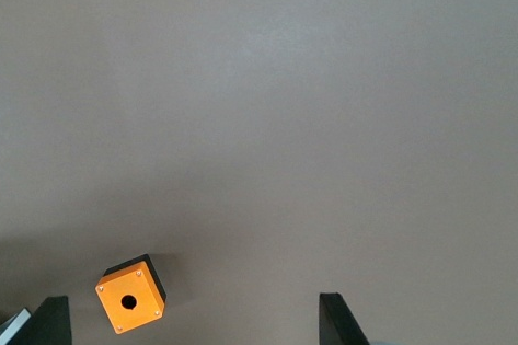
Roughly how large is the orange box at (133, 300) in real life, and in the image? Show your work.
Physical size ≈ 8.9 cm
Opposite edges: (119, 265), (143, 323)
Size in pixels = sqrt((143 - 119)^2 + (323 - 265)^2) = 63 px
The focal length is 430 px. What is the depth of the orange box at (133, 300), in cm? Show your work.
Depth = focal length * physical size / size in pixels = 430 * 8.9 / 63 = 60.7 cm
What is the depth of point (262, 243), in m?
0.654
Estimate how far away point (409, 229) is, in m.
0.655
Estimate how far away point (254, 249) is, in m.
0.655
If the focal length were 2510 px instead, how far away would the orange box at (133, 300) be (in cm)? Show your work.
Depth = focal length * physical size / size in pixels = 2510 * 8.9 / 63 = 354.6 cm
